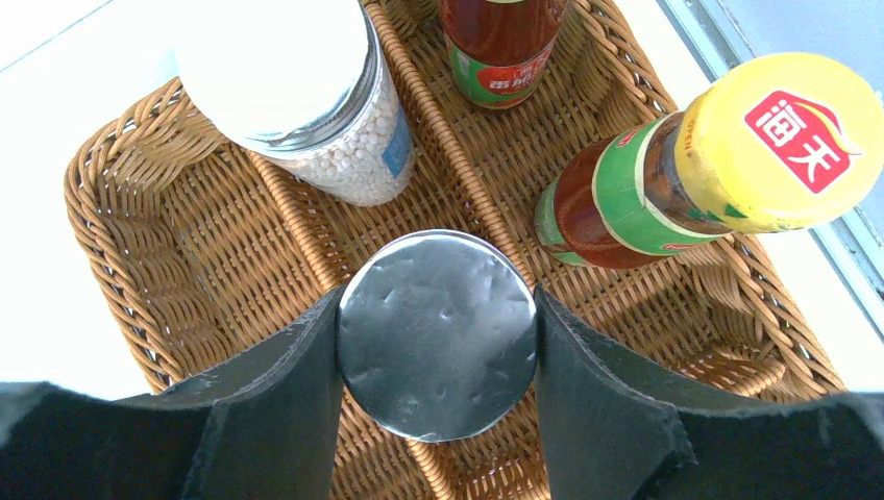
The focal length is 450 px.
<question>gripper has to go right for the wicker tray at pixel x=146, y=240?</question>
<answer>no</answer>
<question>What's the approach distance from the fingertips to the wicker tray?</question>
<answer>approx. 8.6 centimetres</answer>
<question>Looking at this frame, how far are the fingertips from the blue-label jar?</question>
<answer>approx. 2.9 centimetres</answer>
